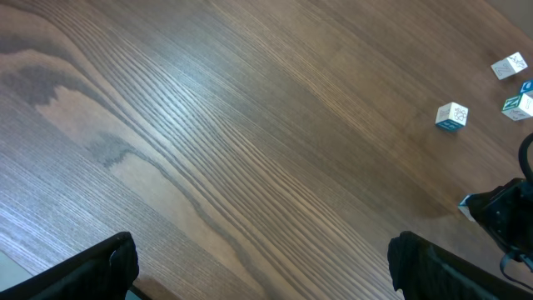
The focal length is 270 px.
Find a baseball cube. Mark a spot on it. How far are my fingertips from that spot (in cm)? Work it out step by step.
Where the fingertips would meet: at (264, 246), depth ≈ 9.5 cm
Baseball cube: at (452, 113), depth ≈ 41.6 cm
Ahead = object depth − fingertip depth = 41.6 − 9.5 = 32.1 cm
Right of the fingertips ≈ 28.8 cm
Down from the fingertips ≈ -9.1 cm
Straight-line distance = √(ahead² + right² + down²) = √(32.1² + 28.8² + (-9.1)²) = 44.1 cm
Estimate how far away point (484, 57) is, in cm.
48.4
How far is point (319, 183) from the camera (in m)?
0.393
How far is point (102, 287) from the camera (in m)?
0.080
